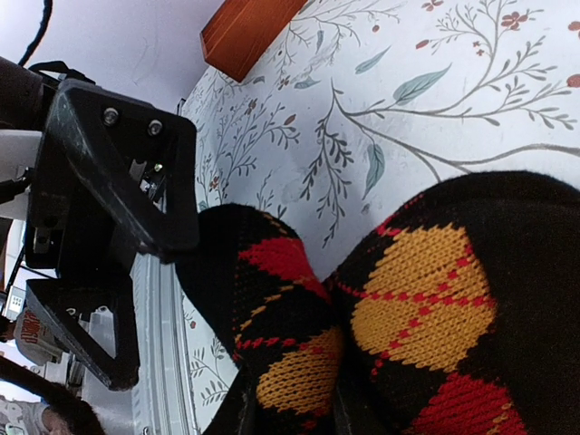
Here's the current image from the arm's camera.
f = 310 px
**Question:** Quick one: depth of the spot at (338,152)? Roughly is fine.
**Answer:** Around 15 cm.

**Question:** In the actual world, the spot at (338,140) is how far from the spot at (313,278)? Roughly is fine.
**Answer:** Around 9 cm.

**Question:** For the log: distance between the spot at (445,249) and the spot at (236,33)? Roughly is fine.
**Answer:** Around 32 cm.

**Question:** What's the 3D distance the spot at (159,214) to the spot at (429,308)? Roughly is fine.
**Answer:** Around 8 cm.

